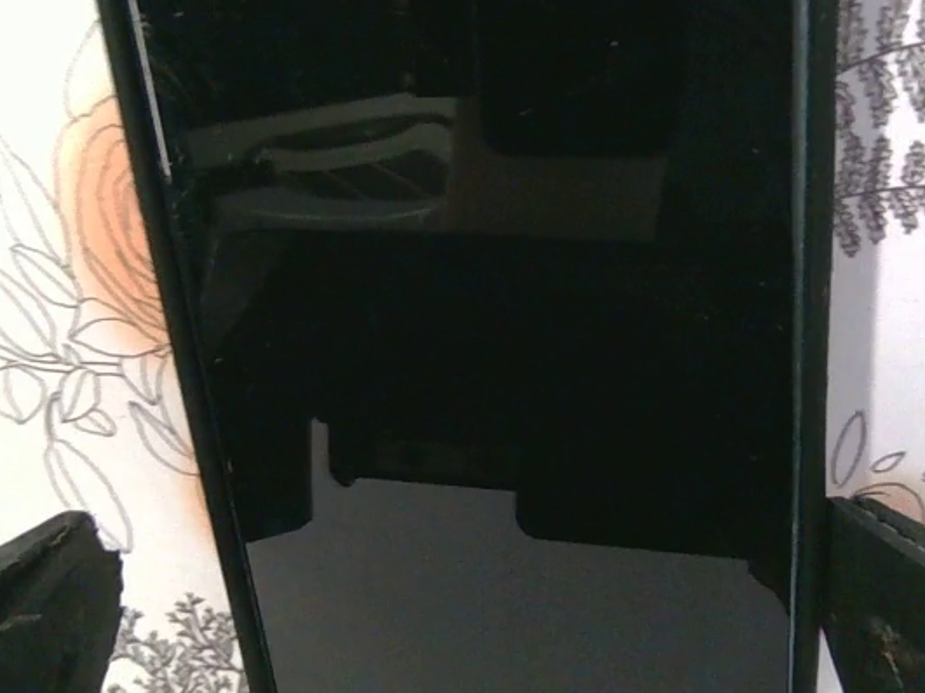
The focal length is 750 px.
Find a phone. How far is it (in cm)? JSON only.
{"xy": [474, 74], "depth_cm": 8.0}
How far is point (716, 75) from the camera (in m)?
0.079
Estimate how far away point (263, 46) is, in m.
0.081
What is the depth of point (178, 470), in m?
0.109
